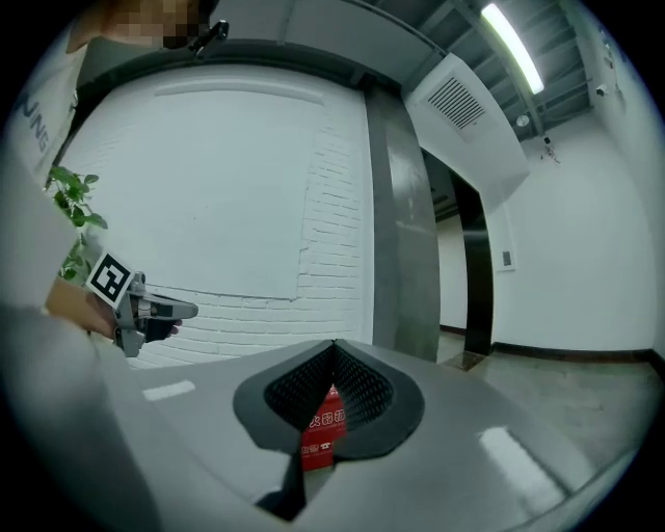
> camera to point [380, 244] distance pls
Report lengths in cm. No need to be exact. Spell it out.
Ninety centimetres
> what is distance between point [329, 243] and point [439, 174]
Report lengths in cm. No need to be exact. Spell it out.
Two hundred eleven centimetres
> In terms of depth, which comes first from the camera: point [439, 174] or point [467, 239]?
Point [439, 174]
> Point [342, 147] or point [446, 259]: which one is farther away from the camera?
Point [446, 259]
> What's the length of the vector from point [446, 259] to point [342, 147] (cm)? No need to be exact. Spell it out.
Three hundred fourteen centimetres
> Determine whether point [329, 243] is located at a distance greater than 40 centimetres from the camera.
Yes
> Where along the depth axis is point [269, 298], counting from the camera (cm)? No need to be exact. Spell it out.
Seventy-five centimetres
